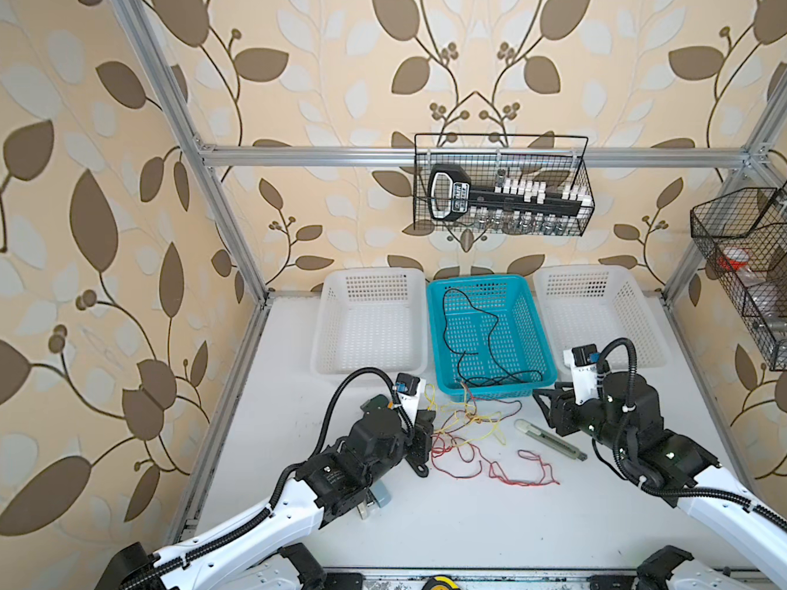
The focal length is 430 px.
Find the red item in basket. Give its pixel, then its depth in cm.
(736, 259), 81.9 cm
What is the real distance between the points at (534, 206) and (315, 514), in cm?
65.7
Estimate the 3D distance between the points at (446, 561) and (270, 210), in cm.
88.6
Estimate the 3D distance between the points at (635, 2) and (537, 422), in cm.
80.8
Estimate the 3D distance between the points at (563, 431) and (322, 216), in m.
0.761
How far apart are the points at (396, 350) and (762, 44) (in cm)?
95.6
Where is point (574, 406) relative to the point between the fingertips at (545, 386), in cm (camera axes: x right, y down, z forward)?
2.2, 2.0, -10.0
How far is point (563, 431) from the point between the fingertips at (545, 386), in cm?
11.0
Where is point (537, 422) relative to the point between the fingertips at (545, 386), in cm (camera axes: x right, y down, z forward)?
2.8, 10.2, 18.2
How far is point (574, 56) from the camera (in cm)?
79.7
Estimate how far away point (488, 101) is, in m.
0.861
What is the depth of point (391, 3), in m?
0.744
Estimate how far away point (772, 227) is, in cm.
84.3
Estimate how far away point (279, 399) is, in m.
1.018
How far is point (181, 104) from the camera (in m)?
0.858
